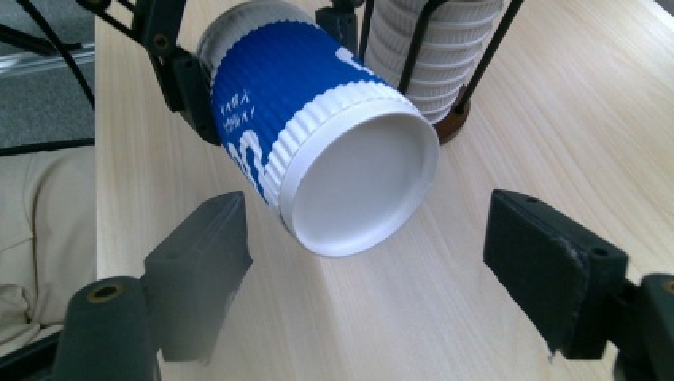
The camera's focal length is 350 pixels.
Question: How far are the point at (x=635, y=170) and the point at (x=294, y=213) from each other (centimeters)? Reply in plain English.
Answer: The vector from the point at (x=635, y=170) to the point at (x=294, y=213) has a length of 32cm.

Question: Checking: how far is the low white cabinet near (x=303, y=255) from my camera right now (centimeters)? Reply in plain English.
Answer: No low white cabinet in view, so I can't say.

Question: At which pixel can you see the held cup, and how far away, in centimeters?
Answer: (x=299, y=92), 10cm

